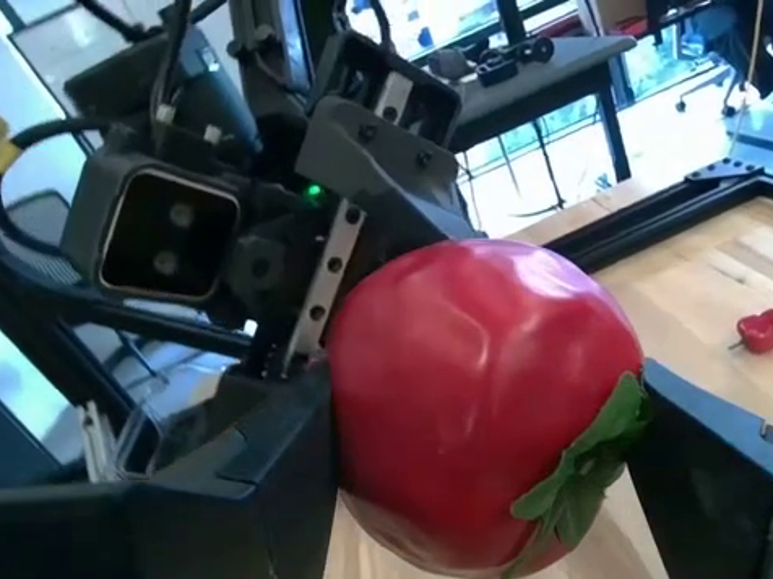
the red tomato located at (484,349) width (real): 48 millimeters
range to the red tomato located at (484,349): 85 millimeters
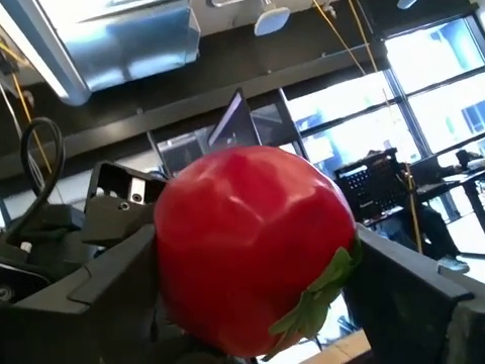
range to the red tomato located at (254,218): 85 millimeters
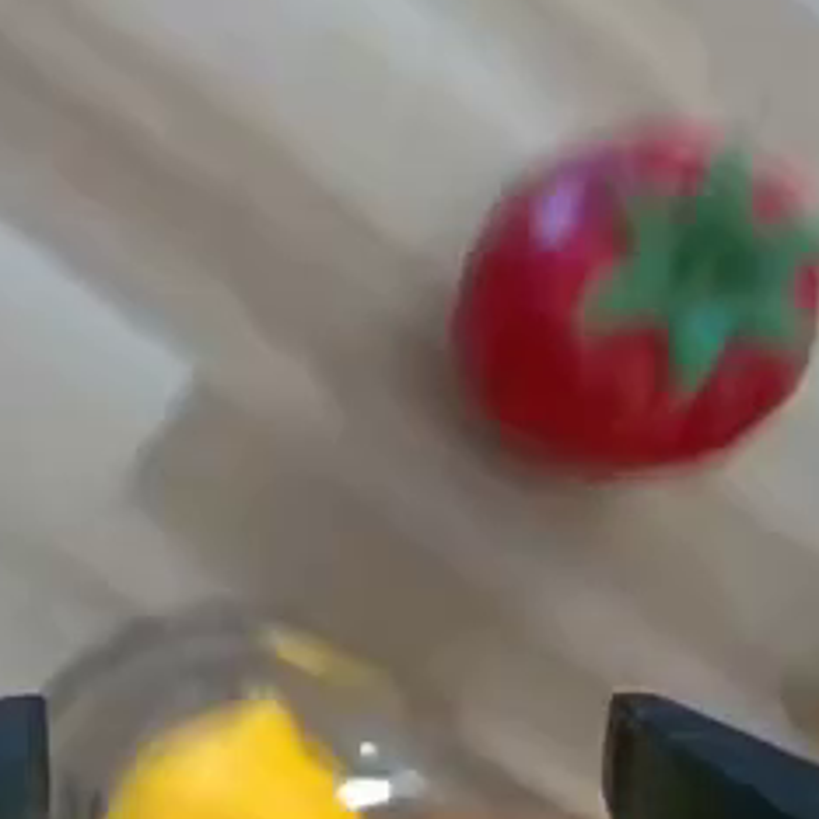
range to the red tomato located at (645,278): 201 millimeters
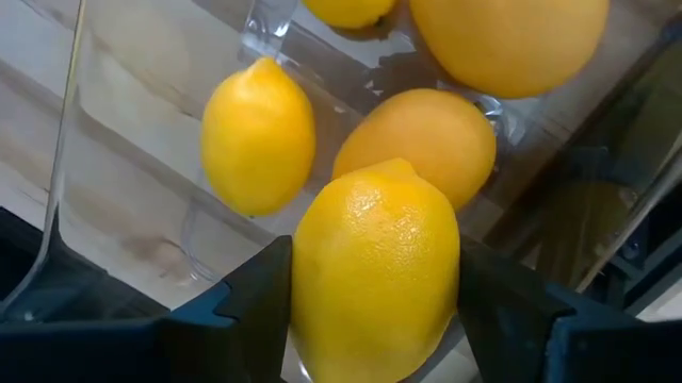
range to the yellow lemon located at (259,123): 141 millimeters
